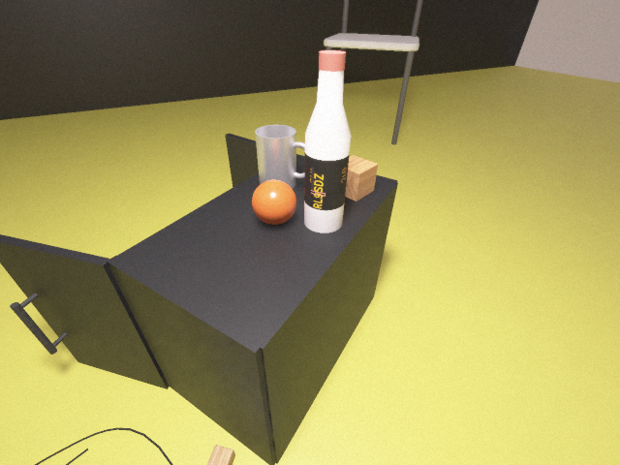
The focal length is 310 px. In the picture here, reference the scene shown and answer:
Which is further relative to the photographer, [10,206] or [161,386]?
[10,206]

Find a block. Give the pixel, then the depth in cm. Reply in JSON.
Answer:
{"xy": [359, 177], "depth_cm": 50.7}

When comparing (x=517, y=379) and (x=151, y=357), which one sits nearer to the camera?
(x=151, y=357)

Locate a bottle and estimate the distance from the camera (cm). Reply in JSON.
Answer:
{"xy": [326, 148], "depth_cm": 38.2}

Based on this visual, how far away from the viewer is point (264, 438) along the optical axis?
1.428ft

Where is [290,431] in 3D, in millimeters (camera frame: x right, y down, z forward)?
(-32, 324, 502)

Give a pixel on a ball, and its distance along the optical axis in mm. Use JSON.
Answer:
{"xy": [274, 201], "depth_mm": 431}

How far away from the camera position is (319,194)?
1.386ft

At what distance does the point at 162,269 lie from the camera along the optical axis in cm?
39.2

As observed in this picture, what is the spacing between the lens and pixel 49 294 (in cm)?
48.3

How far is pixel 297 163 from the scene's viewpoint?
0.66m

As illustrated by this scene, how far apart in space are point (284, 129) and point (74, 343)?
0.56 metres

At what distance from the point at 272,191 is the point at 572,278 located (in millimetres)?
906

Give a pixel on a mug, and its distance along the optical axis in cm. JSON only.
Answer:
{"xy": [278, 154], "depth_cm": 51.5}

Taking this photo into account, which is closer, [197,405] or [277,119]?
[197,405]

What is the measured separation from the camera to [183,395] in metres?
0.57

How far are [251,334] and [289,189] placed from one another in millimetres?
214

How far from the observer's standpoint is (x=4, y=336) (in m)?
0.68

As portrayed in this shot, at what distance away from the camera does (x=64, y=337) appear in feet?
1.82

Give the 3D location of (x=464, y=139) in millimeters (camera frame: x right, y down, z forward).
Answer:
(865, -524, 1730)

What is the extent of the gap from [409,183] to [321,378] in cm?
94.7
